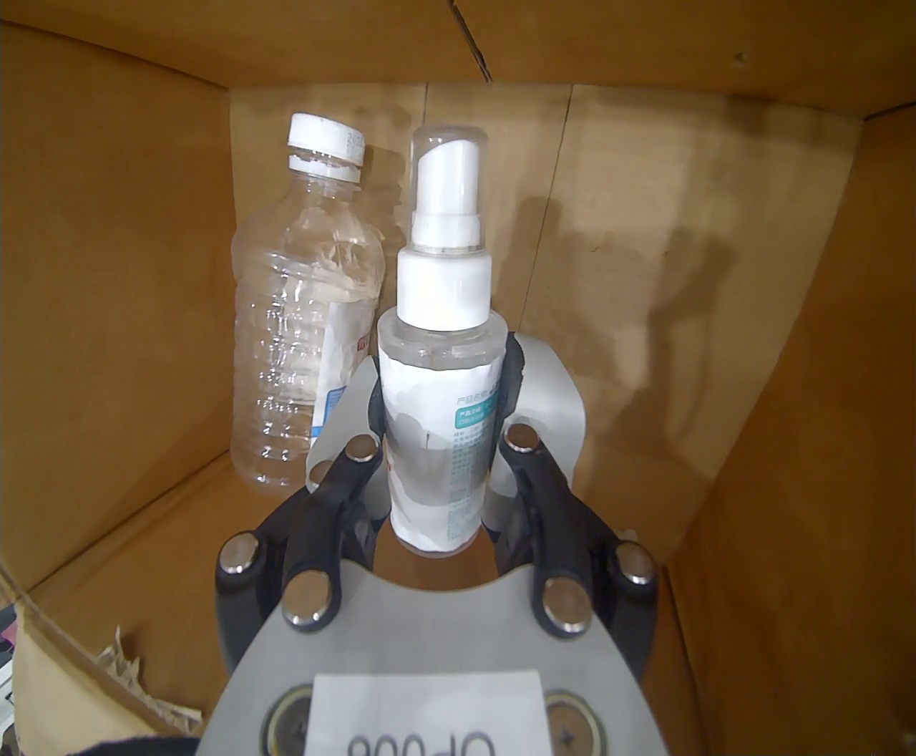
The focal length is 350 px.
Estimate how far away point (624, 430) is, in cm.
16.6
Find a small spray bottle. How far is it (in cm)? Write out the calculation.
Location: (444, 339)
Edges: (378, 341), (505, 341)
Span in pixels = 505 − 378 = 127 px
Physical span ≈ 3.7 cm
Distance = focal length × physical span / span in pixels = 350 × 3.7 / 127 = 10.2 cm
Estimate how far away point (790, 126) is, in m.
0.109
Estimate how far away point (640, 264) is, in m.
0.141
